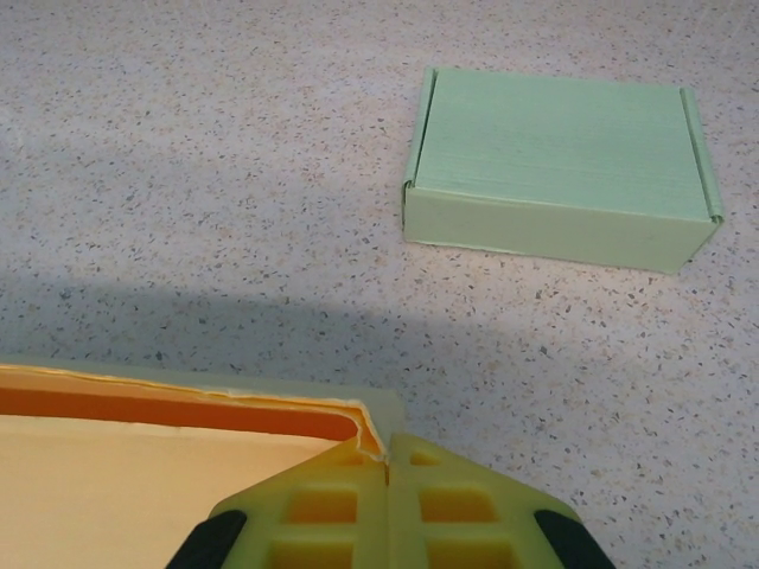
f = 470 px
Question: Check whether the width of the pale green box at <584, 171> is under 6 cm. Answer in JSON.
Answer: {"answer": false}

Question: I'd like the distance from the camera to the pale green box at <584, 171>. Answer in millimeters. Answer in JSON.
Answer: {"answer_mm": 232}

